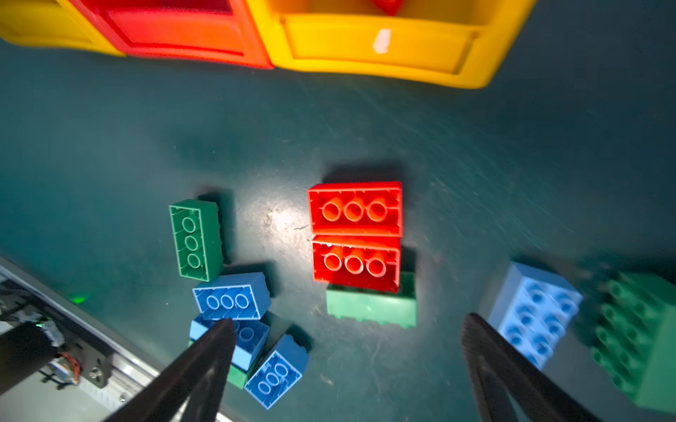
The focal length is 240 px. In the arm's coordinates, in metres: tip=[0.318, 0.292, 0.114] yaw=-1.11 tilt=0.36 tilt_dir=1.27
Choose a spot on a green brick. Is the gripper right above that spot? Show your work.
Green brick: at (369, 305)
Spot straight below the gripper: (364, 248)
Error right in the picture ≈ 0.005 m
Error up in the picture ≈ -0.038 m
Picture right, in the arm's axes = (cos(yaw), sin(yaw)) = (cos(-1.11), sin(-1.11)) = (0.445, -0.896)
Picture up, in the arm's axes = (-sin(yaw), cos(yaw)) = (0.896, 0.445)
Move = error right × picture right + error up × picture up = 0.005 × (0.445, -0.896) + (-0.038) × (0.896, 0.445) = (-0.032, -0.021) m
New position = tip + move = (0.318, 0.292) + (-0.032, -0.021) = (0.286, 0.271) m
Distance to move = √((-0.032)² + (-0.021)²) = 0.038 m
Lined up (within 0.02 m)? 0.038 ≥ 0.02, so no
